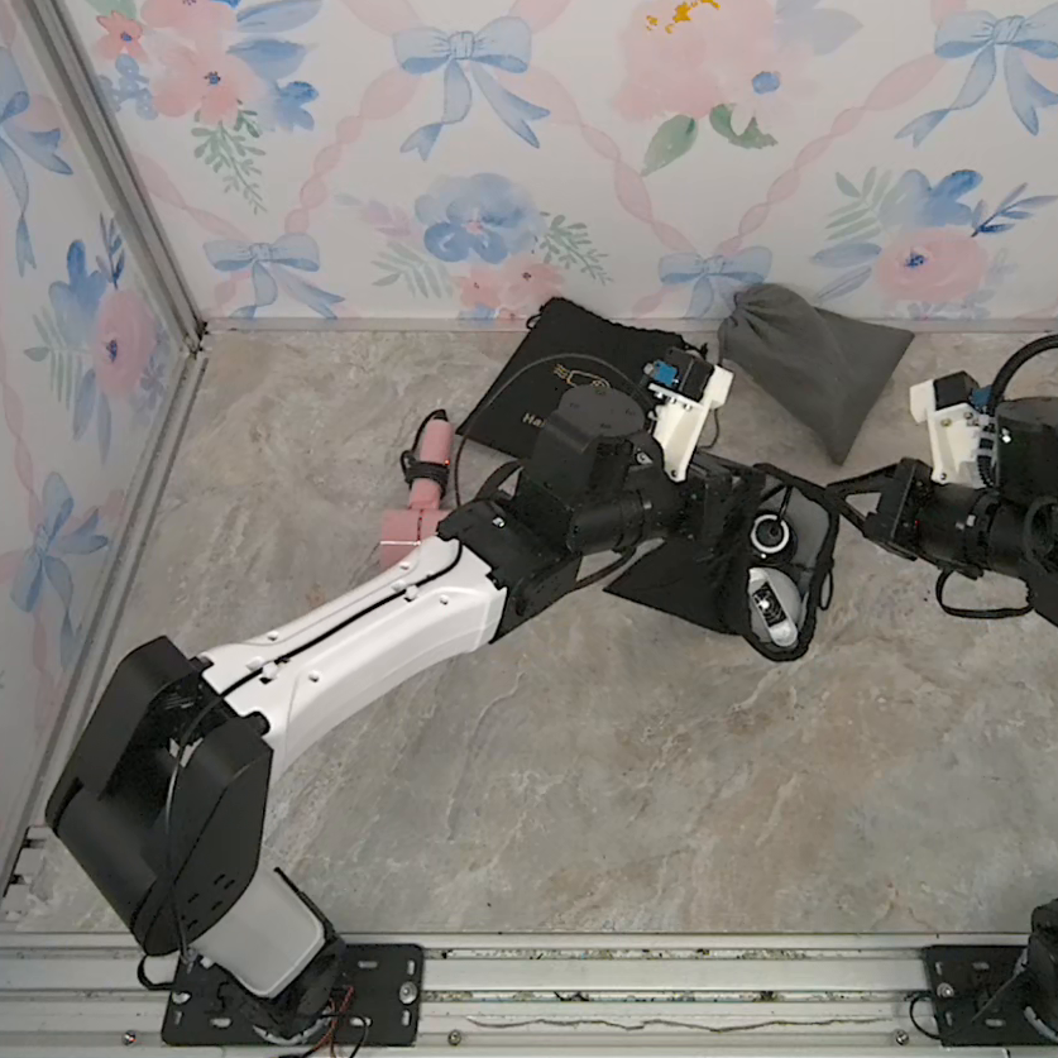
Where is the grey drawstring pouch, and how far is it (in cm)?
(770, 331), 112.7 cm
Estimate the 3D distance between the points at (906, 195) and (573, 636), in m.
0.645
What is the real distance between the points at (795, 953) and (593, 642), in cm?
32.3
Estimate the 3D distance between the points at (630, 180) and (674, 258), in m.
0.132
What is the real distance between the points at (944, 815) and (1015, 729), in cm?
11.7
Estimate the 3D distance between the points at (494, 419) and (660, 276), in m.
0.288
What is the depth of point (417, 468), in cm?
104.1
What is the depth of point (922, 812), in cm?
85.4
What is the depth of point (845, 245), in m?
1.170
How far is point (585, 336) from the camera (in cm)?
120.3
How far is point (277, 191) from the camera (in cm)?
110.7
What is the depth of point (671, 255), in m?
1.185
